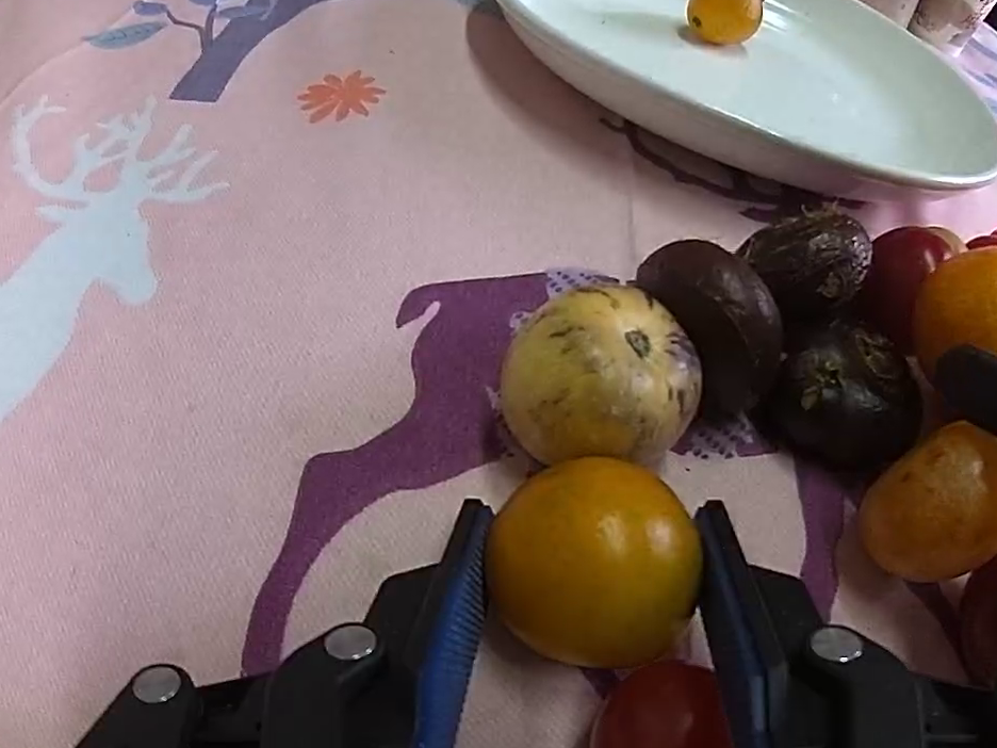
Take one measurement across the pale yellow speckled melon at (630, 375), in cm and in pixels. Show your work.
Real size ≈ 4.1 cm
Opposite edges: (499, 371), (702, 378)
Size in the image = √((702 - 499)² + (378 - 371)²) = 203 px
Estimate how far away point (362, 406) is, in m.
0.142
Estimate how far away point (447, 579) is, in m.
0.095
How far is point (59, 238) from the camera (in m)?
0.147
